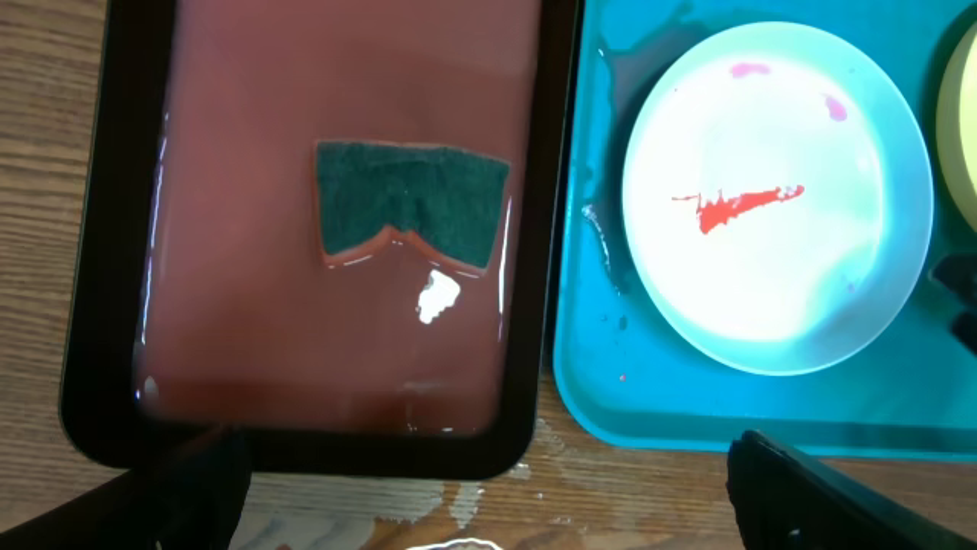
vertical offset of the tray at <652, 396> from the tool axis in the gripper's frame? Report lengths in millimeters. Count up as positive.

-106

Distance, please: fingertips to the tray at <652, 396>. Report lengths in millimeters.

200

